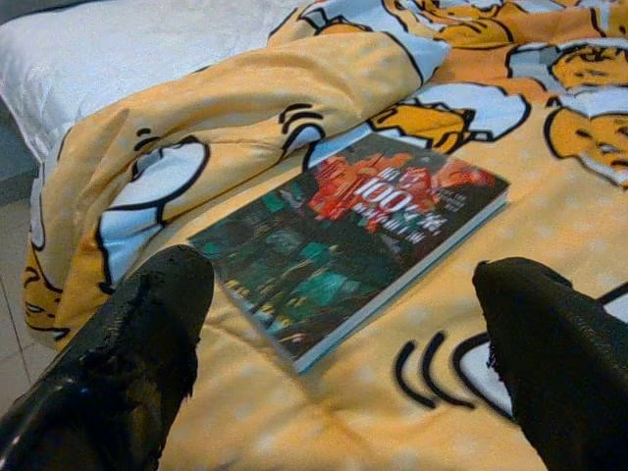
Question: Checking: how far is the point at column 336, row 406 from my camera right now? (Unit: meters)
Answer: The depth is 0.21 meters.

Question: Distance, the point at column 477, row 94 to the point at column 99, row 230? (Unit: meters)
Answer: 0.39 meters

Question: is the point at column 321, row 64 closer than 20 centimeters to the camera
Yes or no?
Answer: no

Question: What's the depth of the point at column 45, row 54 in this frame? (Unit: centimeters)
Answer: Somewhere near 81 centimeters.

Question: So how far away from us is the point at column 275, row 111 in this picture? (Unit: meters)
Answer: Roughly 0.37 meters from the viewpoint.

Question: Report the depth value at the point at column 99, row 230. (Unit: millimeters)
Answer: Depth: 317 millimeters.

